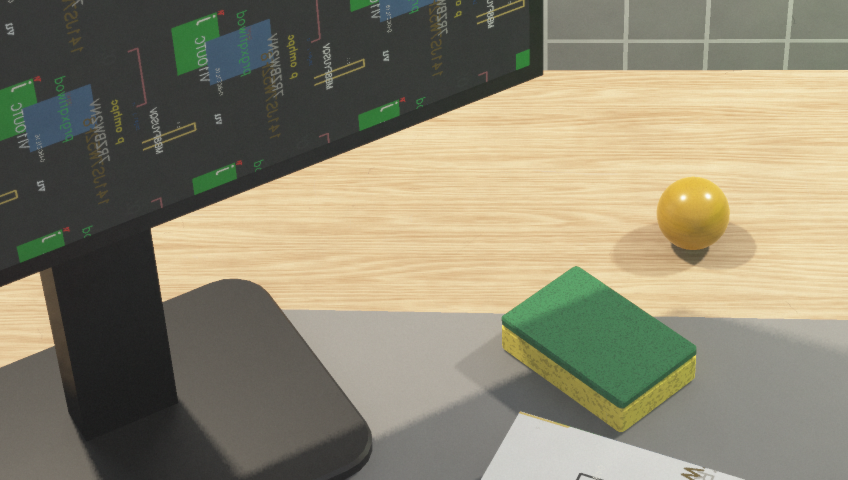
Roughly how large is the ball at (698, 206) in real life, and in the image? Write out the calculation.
Physical span: about 4.2 cm
Edge pixels: (667, 238), (718, 187)
Apparent span = sqrt((718 - 667)^2 + (238 - 187)^2) = 72 px
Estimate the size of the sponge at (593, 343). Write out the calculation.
Physical span: about 9.7 cm
Edge pixels: (529, 297), (668, 397)
Apparent span = sqrt((668 - 529)^2 + (397 - 297)^2) = 171 px
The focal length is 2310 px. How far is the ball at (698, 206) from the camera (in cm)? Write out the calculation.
Depth = focal length * physical span / apparent span = 2310 * 4.2 / 72 = 134.8 cm
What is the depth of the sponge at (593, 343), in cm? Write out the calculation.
Depth = focal length * physical span / apparent span = 2310 * 9.7 / 171 = 131.0 cm
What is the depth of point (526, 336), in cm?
127.9
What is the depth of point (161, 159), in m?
1.146
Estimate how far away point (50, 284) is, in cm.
118.4
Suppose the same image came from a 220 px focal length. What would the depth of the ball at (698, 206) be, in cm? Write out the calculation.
Depth = focal length * physical span / apparent span = 220 * 4.2 / 72 = 12.8 cm
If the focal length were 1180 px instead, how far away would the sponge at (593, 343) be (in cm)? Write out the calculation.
Depth = focal length * physical span / apparent span = 1180 * 9.7 / 171 = 66.9 cm
